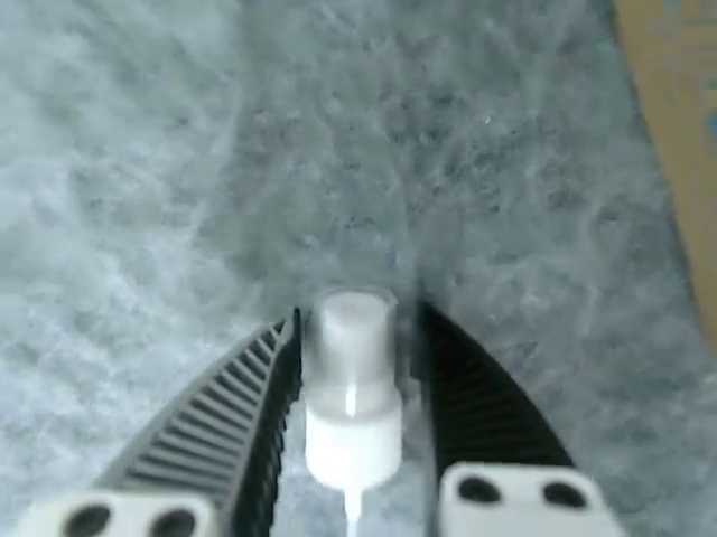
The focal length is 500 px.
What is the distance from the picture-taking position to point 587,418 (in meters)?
0.128

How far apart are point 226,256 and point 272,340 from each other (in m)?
0.023

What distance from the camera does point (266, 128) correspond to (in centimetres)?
11.1

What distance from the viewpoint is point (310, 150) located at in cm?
11.2

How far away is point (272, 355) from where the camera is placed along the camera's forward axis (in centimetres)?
10.9

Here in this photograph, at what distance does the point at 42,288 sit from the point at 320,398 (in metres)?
0.073

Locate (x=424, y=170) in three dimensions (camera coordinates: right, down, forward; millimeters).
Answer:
(15, -22, 113)

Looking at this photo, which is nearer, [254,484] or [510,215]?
[254,484]

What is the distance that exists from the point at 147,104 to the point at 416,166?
0.060 metres

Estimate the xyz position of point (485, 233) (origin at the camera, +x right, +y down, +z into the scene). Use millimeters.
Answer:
(29, -9, 116)

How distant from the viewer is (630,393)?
12.6 centimetres

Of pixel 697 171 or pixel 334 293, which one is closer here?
pixel 697 171

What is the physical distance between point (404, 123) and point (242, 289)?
0.054m

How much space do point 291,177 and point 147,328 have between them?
2.06 inches

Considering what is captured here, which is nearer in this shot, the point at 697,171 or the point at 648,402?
the point at 697,171

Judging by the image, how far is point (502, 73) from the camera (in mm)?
107

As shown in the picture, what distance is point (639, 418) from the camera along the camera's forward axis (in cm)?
12.8

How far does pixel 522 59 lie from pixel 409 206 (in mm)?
38

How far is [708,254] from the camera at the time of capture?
9.6cm

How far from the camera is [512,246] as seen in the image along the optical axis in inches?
4.59

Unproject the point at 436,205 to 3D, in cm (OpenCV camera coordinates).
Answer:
(1.8, -1.5, 11.5)
